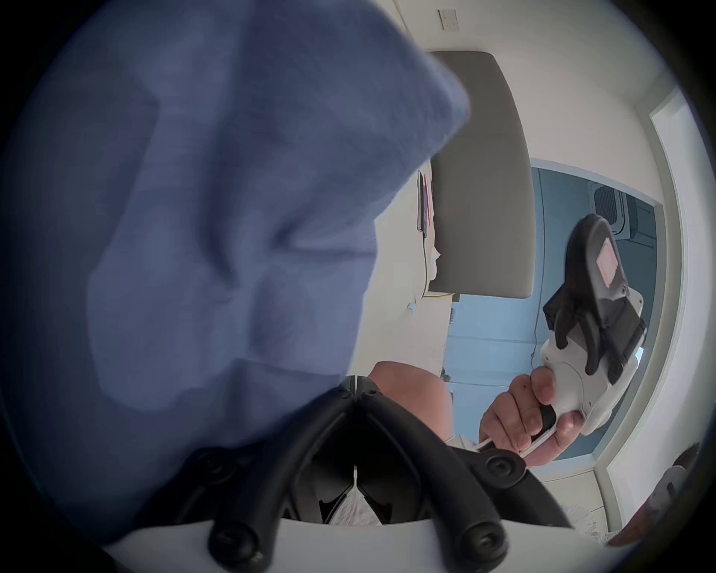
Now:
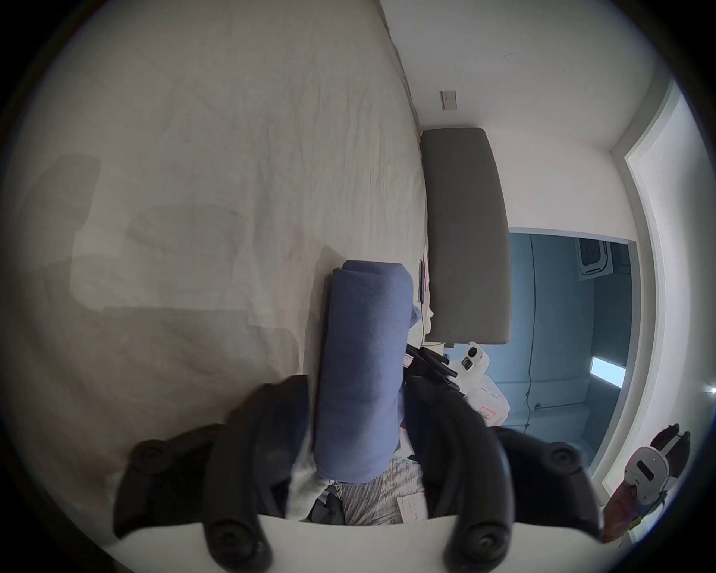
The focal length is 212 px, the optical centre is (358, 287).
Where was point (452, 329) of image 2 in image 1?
[462, 277]
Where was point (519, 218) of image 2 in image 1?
[539, 151]
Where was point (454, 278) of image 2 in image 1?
[464, 212]
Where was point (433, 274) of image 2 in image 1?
[438, 207]
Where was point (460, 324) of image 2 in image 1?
[472, 273]
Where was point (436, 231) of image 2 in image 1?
[441, 157]
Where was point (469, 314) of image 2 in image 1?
[484, 259]
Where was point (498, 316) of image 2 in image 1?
[520, 263]
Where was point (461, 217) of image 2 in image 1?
[471, 141]
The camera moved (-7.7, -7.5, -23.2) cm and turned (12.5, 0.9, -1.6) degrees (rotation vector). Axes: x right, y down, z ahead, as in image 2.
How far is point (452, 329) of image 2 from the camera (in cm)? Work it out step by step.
Same point in image 1: (462, 277)
Lens distortion: too large to triangulate
Depth by eye: about 106.8 cm
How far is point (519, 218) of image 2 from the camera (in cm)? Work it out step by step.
Same point in image 1: (539, 151)
Lens distortion: too large to triangulate
Depth by eye: about 102.2 cm
